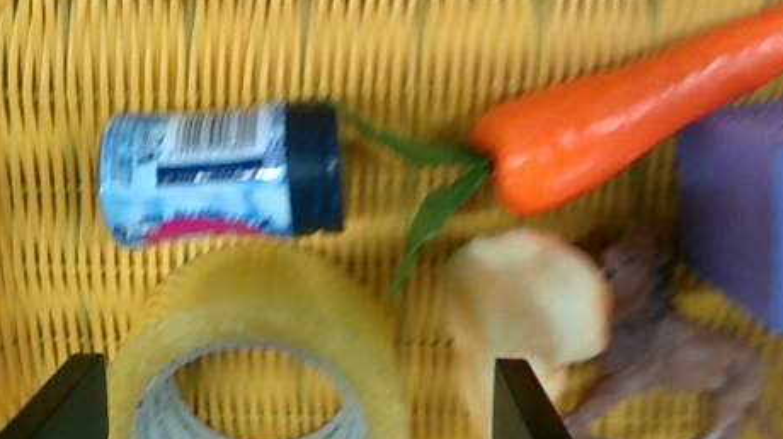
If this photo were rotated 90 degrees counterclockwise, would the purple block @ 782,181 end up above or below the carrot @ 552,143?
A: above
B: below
A: above
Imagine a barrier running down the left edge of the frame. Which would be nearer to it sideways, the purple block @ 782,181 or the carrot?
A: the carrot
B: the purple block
A: the carrot
